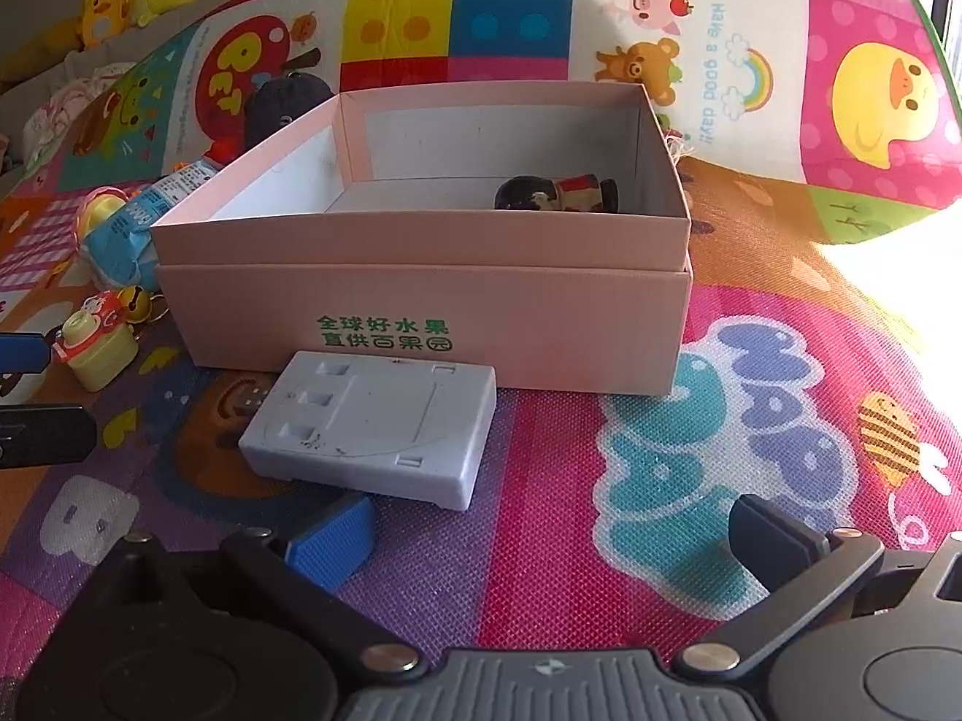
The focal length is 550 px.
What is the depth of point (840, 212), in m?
0.364
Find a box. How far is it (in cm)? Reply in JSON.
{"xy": [358, 233], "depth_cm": 15.5}
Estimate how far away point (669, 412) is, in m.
0.183
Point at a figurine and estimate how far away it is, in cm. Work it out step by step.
Position in the image: (533, 193)
Opposite edges: (498, 190), (618, 193)
Apparent size = √((618 − 498)² + (193 − 190)²) = 120 px
Real size ≈ 6.0 cm
Distance from the camera = focal length × real size / apparent size = 550 × 6.0 / 120 = 27.5 cm
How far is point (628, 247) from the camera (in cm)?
15.6
